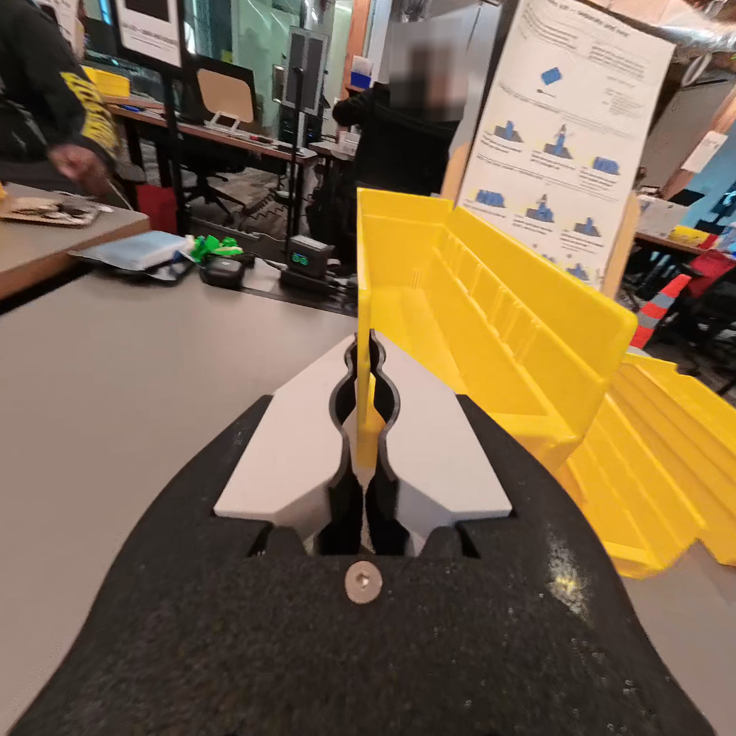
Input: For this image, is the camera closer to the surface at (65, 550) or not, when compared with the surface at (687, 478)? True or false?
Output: true
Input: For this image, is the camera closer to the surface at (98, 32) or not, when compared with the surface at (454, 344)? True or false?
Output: false
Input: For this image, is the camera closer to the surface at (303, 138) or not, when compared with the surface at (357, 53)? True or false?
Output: false
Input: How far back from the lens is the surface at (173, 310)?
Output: 47.7 cm
